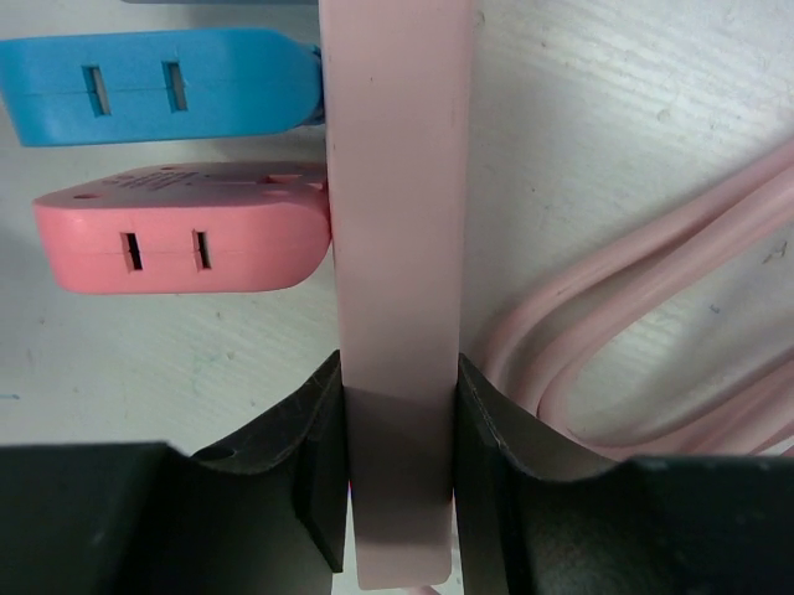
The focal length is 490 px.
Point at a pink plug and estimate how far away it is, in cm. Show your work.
Pixel: (186, 229)
Edges: (39, 231), (329, 225)
Size in the image = √((329 − 39)² + (231 − 225)²) = 290 px
Physical size ≈ 5.3 cm
Depth = focal length × physical size ÷ size in the image = 490 × 5.3 ÷ 290 = 9.0 cm
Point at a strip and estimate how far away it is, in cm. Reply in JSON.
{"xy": [397, 186], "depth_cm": 9.4}
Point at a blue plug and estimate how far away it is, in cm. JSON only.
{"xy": [155, 84], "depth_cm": 7.7}
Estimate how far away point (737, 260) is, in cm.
12.8
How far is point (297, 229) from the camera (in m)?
0.09
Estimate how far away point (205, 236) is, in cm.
8.7
